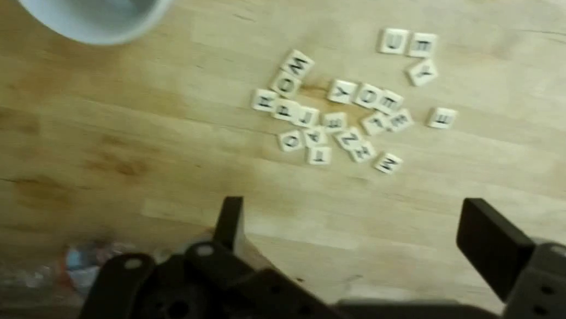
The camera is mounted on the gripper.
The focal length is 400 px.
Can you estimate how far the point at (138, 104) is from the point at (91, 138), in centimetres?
It's about 5.8 cm.
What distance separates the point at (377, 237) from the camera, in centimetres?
It's about 43.6 cm away.
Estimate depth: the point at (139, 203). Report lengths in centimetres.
Approximately 39.6 cm.
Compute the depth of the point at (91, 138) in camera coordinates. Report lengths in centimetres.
Around 35.5 cm.
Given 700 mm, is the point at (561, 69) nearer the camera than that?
yes
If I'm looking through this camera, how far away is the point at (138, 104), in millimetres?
About 340 mm.
